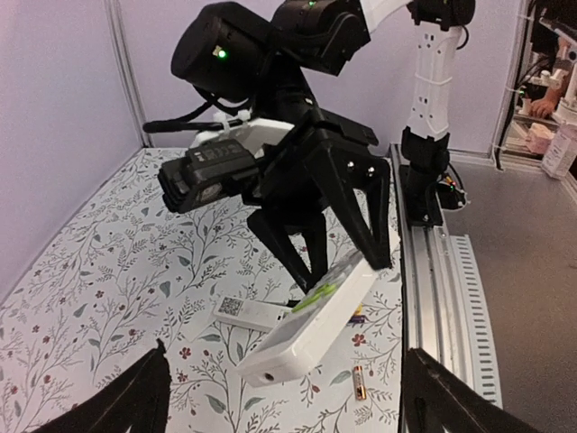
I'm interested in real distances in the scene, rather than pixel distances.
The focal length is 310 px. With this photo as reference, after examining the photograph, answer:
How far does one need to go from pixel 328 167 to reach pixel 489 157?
0.742 metres

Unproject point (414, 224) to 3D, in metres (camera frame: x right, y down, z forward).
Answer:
(0.231, 0.021, 0.520)

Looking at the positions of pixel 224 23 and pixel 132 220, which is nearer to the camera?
pixel 224 23

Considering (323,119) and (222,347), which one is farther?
(222,347)

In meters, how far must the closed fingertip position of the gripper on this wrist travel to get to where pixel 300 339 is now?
0.027

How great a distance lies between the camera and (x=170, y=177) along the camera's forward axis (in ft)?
0.493

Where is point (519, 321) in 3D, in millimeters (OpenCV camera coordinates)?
(345, 161, 344)

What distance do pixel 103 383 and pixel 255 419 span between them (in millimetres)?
213

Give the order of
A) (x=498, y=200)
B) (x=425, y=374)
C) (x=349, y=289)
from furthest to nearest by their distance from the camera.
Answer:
1. (x=498, y=200)
2. (x=349, y=289)
3. (x=425, y=374)

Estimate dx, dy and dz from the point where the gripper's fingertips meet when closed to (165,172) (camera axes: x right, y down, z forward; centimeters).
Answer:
(-6.3, -7.2, 5.8)

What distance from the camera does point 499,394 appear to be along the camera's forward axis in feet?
0.892

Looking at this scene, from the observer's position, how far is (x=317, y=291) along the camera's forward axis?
0.176m

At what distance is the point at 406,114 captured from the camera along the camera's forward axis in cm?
68.9

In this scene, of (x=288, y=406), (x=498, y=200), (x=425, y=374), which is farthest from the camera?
(x=498, y=200)

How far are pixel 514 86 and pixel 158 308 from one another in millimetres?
870

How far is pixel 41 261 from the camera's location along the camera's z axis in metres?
0.502

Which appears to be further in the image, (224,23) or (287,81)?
(287,81)

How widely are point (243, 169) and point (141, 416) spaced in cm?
13.1

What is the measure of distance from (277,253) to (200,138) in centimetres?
9.9

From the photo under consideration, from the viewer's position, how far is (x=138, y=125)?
85.2 cm

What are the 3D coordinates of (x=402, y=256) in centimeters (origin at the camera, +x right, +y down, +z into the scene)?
(18.9, 7.2, 47.2)

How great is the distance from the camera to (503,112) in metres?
0.604

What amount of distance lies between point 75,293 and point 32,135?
35.9 cm

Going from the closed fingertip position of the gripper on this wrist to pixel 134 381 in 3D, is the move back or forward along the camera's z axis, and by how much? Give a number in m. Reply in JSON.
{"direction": "back", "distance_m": 0.024}

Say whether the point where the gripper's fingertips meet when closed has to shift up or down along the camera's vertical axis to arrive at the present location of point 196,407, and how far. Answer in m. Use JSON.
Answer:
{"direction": "down", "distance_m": 0.180}

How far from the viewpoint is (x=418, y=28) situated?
37.4 cm

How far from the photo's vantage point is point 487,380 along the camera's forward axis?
29.1 cm
